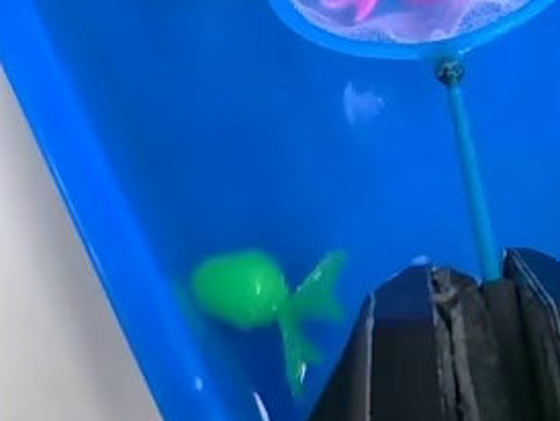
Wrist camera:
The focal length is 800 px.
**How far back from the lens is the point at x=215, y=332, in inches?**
Somewhere near 8 in.

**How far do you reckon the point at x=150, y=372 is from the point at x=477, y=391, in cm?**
Roughly 10 cm in a straight line.

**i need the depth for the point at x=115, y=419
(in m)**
0.22 m from the camera.

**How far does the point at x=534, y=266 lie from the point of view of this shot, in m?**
It's 0.08 m away.

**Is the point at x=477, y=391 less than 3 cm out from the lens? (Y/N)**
N.

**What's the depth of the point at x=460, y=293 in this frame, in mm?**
Somewhere near 79 mm.

